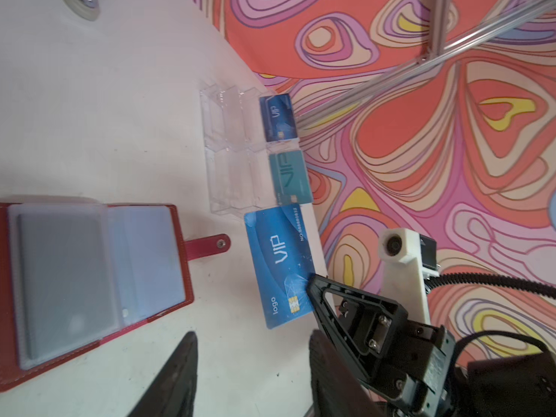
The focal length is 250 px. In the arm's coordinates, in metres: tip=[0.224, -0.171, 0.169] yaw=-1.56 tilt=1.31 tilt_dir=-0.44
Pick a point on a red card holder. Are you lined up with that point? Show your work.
Red card holder: at (8, 374)
Going straight down, the gripper lands at: (57, 360)
Error right in the image ≈ -0.021 m
Error up in the image ≈ -0.007 m
Image right, in the arm's axes = (cos(yaw), sin(yaw)) = (cos(-1.56), sin(-1.56)) = (0.011, -1.000)
Image up, in the arm's axes = (-sin(yaw), cos(yaw)) = (1.000, 0.011)
Move = error right · image right + error up · image up = -0.021 · (0.011, -1.000) + (-0.007) · (1.000, 0.011) = (-0.007, 0.021) m
Goal = tip + move = (0.224, -0.171) + (-0.007, 0.021) = (0.217, -0.150) m
Distance to move = √((-0.007)² + 0.021²) = 0.022 m
Lined up (within 0.02 m)? 0.022 ≥ 0.02, so no
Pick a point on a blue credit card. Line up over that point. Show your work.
Blue credit card: at (275, 226)
Going straight down, the gripper lands at: (57, 360)
Error right in the image ≈ 0.071 m
Error up in the image ≈ 0.087 m
Image right, in the arm's axes = (cos(yaw), sin(yaw)) = (cos(-1.56), sin(-1.56)) = (0.011, -1.000)
Image up, in the arm's axes = (-sin(yaw), cos(yaw)) = (1.000, 0.011)
Move = error right · image right + error up · image up = 0.071 · (0.011, -1.000) + 0.087 · (1.000, 0.011) = (0.088, -0.070) m
Goal = tip + move = (0.224, -0.171) + (0.088, -0.070) = (0.312, -0.241) m
Distance to move = √(0.088² + (-0.070)²) = 0.112 m
Already lined up (within 0.02 m)? 0.112 ≥ 0.02, so no
